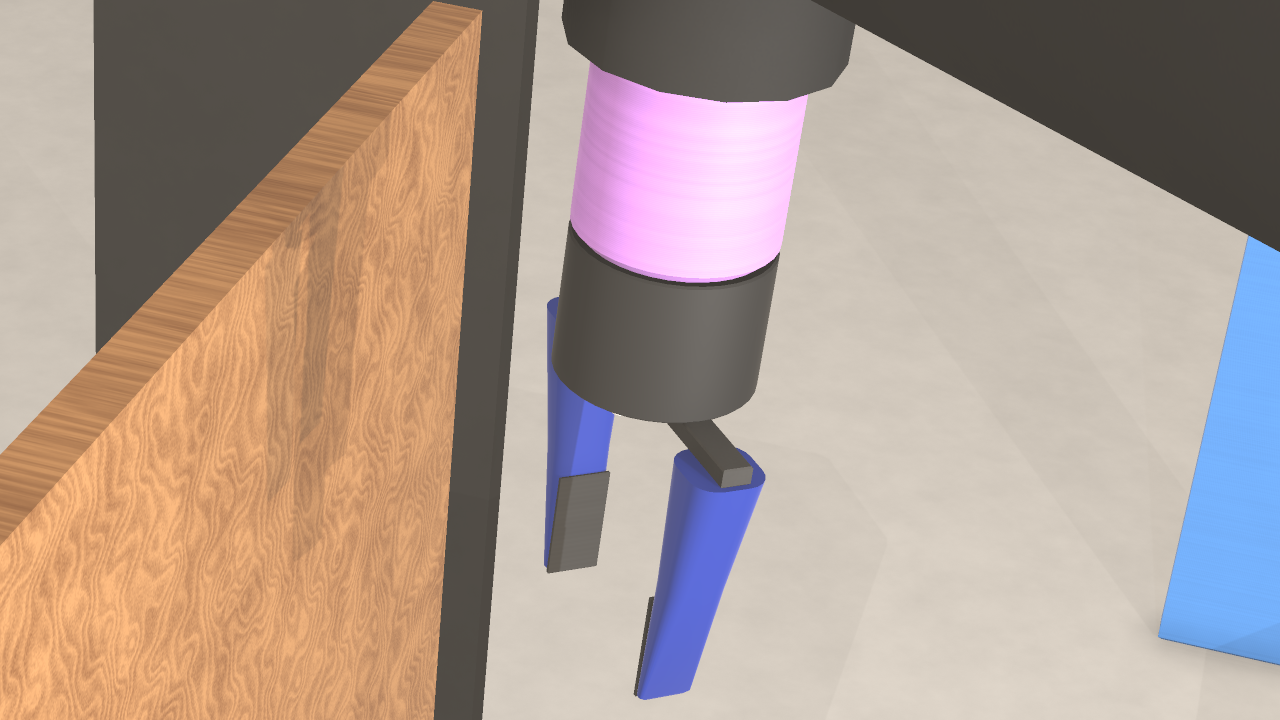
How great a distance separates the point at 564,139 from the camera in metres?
3.460

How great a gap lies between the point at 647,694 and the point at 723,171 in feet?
0.554

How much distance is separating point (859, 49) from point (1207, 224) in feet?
2.057

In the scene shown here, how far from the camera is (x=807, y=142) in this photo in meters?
3.521

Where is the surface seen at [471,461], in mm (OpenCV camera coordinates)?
(-134, 81, 2160)

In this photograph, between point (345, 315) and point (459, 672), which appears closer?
point (345, 315)

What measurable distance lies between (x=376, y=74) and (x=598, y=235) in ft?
0.857

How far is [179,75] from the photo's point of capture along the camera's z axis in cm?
206.8

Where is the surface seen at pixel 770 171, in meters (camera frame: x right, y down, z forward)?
(0.035, -0.051, 0.731)

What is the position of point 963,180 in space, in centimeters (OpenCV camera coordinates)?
(41.4, -22.9, 346.3)

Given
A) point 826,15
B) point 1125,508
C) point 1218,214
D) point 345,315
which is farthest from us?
point 1125,508

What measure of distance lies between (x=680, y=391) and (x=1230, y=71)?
429 millimetres

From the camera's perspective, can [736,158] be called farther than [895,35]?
Yes

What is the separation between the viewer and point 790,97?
70.8 centimetres

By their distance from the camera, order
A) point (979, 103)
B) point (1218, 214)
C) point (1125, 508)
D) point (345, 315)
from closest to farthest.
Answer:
1. point (1218, 214)
2. point (345, 315)
3. point (1125, 508)
4. point (979, 103)

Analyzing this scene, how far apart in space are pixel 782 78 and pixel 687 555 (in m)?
0.142

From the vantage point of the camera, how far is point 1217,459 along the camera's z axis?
2.489 meters

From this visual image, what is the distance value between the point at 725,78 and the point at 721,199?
0.041m

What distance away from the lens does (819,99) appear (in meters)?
3.646

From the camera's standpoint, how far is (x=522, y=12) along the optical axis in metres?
1.969

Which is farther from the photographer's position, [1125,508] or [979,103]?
[979,103]

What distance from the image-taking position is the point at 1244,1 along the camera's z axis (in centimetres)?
32.8

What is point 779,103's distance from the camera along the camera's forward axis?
0.720 meters
